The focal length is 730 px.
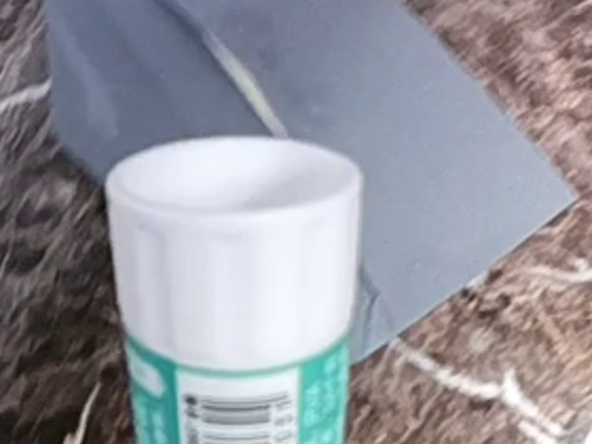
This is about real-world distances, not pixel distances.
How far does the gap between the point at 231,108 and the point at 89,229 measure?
0.070 m

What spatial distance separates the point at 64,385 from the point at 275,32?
160 millimetres

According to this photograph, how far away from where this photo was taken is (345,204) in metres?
0.063

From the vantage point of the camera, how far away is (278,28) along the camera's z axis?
0.289 m

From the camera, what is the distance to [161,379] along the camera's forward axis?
0.064 metres

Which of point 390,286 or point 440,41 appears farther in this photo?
point 440,41

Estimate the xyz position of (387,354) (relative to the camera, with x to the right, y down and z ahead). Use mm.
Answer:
(31, 44, 239)

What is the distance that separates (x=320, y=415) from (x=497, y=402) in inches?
7.25

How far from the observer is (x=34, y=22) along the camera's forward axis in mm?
284

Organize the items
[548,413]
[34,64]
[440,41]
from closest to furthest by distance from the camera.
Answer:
[548,413], [34,64], [440,41]

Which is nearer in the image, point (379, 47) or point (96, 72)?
point (96, 72)

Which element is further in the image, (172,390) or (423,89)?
(423,89)

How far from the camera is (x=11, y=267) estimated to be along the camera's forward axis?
237mm

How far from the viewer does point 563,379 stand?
0.241 meters

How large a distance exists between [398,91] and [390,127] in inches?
0.71

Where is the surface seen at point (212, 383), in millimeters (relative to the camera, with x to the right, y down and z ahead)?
(-7, 14, 63)

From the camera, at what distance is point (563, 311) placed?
252 mm

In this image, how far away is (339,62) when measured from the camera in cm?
28.5

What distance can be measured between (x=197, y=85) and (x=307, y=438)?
0.222 metres

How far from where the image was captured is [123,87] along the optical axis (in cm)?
26.4

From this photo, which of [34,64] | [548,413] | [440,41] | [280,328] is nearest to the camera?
[280,328]

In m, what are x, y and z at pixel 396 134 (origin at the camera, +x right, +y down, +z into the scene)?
(0.038, -0.033, 0.273)

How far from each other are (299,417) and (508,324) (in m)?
0.197
